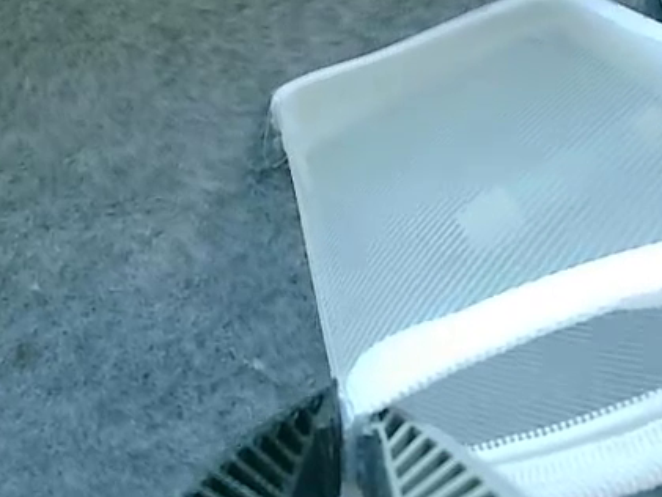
The point at <346, 276> is it farther from camera than the point at <472, 0>?
1. No 2. Yes
1.
Length of the straight line joining the point at <27, 489> and the point at <472, 0>?
1. 0.40 m 2. 0.26 m
2.
Find the distance between the point at <27, 489> and the camera.
1. 0.13 m 2. 0.27 m 3. 0.06 m 4. 0.03 m
2.
Camera-to-point at <549, 469> range?
1. 0.12 m 2. 0.03 m 3. 0.06 m 4. 0.01 m
1.
How far from the camera would you say the point at <296, 140> is?
1. 0.29 m 2. 1.43 m 3. 0.50 m 4. 0.84 m
1.
Could you estimate how far the point at <411, 137> is from the camera?
1. 0.19 m 2. 0.27 m
2.
How far does the camera sit from the point at <151, 62>?
1. 1.13 m 2. 0.61 m 3. 0.33 m
3.
In the actual world, the point at <411, 137> is how far from the point at <549, 469>?
1. 0.24 m 2. 0.17 m 3. 0.12 m
2.
